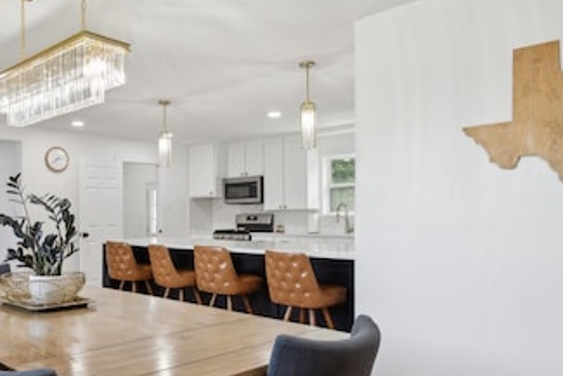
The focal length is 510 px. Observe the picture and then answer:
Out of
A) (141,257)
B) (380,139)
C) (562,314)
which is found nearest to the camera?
(562,314)

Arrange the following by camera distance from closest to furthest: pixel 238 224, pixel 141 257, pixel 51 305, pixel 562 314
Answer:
pixel 51 305, pixel 562 314, pixel 141 257, pixel 238 224

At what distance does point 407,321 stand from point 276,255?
978 mm

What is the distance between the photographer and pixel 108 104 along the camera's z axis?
5.42m

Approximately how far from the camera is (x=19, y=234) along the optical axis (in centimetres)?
226

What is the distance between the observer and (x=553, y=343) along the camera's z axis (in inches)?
109

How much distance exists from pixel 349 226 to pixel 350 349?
566cm

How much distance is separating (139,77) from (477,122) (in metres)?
2.77

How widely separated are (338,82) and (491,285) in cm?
260

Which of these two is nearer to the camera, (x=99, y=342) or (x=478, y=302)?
(x=99, y=342)

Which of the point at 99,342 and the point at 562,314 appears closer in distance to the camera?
the point at 99,342

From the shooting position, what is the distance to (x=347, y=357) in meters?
1.43

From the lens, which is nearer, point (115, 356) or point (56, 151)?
point (115, 356)

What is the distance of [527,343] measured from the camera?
2842 mm

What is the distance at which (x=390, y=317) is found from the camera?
3.27 metres

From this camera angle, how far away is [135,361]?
1.49 meters

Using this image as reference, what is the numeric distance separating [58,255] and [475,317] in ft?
7.35

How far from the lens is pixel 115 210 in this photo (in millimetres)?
7406

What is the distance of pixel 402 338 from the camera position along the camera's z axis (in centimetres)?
322

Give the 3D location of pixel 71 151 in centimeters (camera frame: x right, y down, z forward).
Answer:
(-300, -53, 692)

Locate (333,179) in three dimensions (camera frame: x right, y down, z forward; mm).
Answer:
(649, -105, 7342)

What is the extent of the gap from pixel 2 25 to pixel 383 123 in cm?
246

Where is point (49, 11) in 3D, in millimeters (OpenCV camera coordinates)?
(-1371, -1045, 2868)
